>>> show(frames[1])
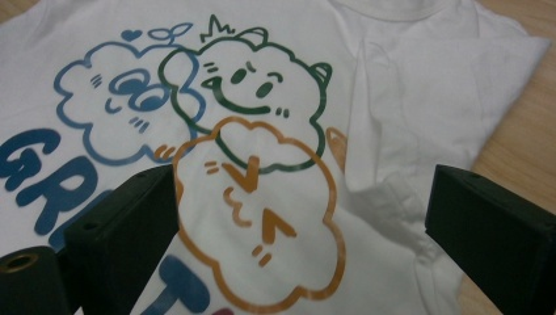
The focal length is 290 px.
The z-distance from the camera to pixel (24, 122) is 6.7 inches.
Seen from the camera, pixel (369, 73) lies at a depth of 7.2 inches.
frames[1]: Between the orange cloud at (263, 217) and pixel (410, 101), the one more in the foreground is the orange cloud at (263, 217).
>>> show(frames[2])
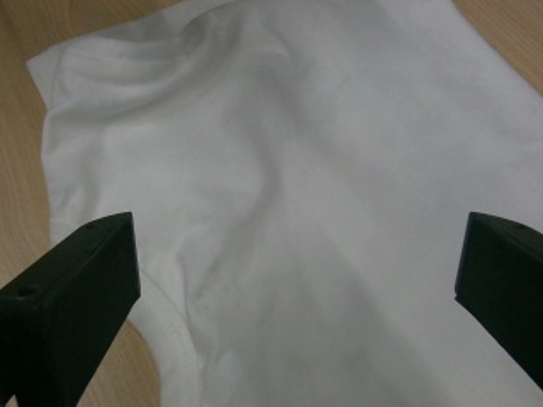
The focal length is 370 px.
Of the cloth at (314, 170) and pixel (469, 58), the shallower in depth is the cloth at (314, 170).
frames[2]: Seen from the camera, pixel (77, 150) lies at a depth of 6.7 inches.
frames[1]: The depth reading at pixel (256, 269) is 5.3 inches.
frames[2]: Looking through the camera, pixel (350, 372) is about 5.4 inches away.
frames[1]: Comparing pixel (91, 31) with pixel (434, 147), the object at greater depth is pixel (91, 31).
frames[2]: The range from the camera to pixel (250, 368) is 5.4 inches.
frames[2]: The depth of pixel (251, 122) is 7.0 inches.
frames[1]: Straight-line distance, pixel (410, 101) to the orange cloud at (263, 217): 4.5 inches.
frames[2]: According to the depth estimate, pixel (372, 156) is 6.8 inches from the camera.
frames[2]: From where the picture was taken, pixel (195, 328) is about 5.6 inches away.
